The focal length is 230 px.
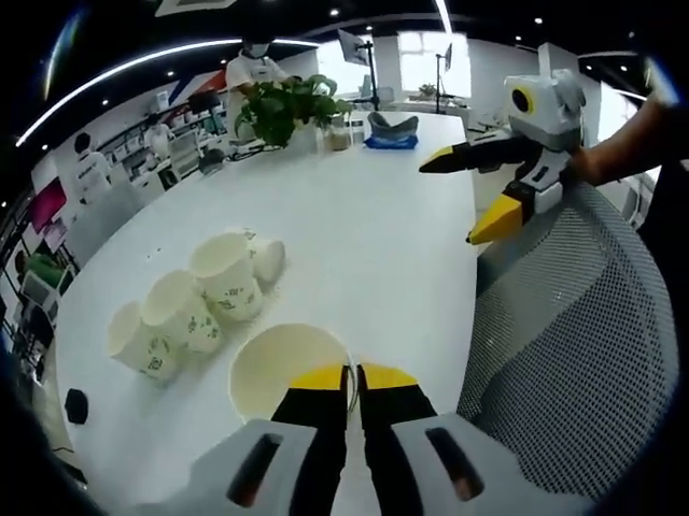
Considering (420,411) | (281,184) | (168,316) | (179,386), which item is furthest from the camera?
(281,184)

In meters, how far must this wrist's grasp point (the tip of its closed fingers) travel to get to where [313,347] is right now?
0.019

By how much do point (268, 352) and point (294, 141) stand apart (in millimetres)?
753

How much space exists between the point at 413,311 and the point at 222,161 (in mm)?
960

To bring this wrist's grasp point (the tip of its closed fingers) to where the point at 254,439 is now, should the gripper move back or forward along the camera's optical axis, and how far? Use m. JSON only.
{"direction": "back", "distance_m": 0.079}

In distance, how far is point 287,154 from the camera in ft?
2.563

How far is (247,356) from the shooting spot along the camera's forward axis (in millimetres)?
114

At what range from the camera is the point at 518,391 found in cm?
13.2

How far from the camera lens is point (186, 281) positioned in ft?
0.603

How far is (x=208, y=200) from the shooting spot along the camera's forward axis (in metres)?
0.561

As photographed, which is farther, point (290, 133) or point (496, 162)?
point (290, 133)

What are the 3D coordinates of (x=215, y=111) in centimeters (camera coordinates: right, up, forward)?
(-248.8, 270.8, 304.5)

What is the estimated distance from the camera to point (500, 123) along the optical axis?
3319 mm

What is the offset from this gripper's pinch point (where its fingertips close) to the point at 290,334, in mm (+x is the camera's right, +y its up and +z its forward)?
(-33, 4, 2)

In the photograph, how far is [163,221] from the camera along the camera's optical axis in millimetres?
522

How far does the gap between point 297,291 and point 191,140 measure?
3003mm

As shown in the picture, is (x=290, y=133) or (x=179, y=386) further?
(x=290, y=133)

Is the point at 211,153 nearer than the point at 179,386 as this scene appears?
No

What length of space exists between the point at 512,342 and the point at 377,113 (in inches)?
31.21

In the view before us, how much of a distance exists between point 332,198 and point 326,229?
0.109 meters

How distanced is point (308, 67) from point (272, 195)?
243.75 inches

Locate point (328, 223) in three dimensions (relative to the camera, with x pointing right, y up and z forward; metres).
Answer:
(-0.035, 0.057, 0.381)

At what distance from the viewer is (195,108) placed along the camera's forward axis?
7.905 ft

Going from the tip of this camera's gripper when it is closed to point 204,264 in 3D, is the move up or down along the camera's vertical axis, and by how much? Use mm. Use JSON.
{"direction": "up", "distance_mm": 42}

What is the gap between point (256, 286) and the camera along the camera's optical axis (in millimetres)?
243

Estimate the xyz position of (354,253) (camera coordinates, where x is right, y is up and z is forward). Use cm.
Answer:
(0.7, 0.5, 31.6)

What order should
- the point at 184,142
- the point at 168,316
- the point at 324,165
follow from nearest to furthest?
the point at 168,316, the point at 324,165, the point at 184,142
